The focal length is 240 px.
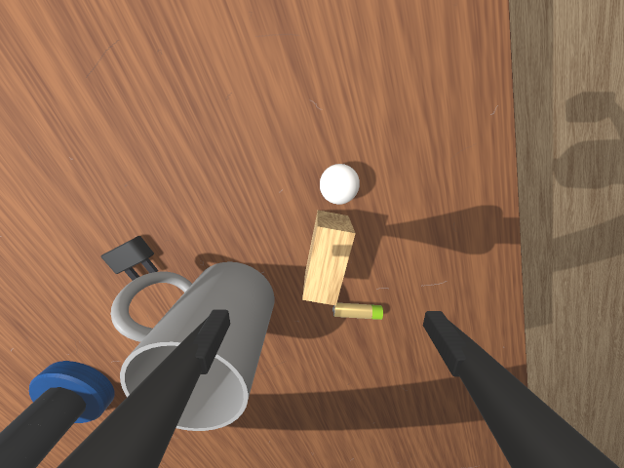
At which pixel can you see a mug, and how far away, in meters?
[236,348], 0.162 meters

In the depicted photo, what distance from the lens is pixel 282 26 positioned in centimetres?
17.2

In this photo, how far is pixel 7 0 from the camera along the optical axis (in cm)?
17.1

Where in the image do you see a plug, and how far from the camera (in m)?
(130,257), 0.225 m

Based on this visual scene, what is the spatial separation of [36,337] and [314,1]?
45.5 centimetres

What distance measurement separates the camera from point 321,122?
0.194 m

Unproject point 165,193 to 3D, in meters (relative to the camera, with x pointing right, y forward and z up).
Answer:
(-0.134, 0.219, 0.037)

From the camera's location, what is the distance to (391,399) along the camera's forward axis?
1.015 feet

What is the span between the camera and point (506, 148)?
197 mm

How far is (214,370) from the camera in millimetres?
220

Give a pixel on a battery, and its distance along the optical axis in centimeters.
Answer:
(358, 311), 24.5 centimeters

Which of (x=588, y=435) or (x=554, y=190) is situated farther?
(x=588, y=435)

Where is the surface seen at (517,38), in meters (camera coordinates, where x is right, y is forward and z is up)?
(0.607, 0.707, 0.578)

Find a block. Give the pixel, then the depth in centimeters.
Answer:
(328,257), 18.7 centimeters

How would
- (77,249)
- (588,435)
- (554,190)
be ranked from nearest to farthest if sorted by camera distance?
1. (77,249)
2. (554,190)
3. (588,435)

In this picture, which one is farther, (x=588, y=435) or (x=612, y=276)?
(x=588, y=435)

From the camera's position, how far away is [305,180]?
211 millimetres

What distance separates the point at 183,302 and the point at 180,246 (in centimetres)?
7.3

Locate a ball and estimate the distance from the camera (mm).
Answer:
(339, 183), 180 mm

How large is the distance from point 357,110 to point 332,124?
21 millimetres

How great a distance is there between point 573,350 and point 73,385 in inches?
69.91

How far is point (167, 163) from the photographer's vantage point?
0.685ft
